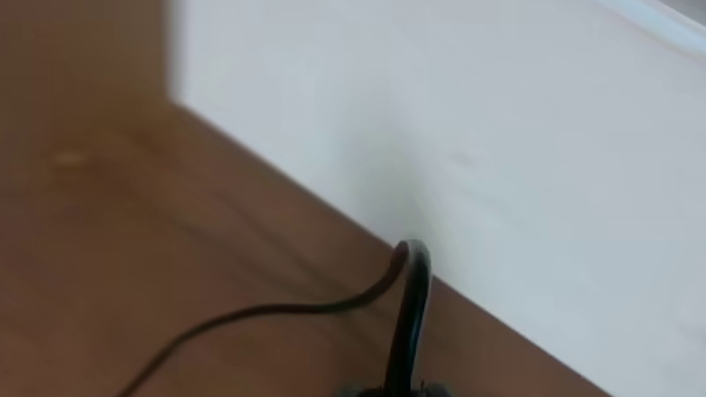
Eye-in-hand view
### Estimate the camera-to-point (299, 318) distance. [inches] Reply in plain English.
The depth is 22.1 inches.

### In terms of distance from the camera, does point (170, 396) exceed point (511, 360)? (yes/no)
No

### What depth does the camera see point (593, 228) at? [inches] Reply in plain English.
Roughly 18.8 inches.

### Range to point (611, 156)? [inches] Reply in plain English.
That's 17.0 inches.

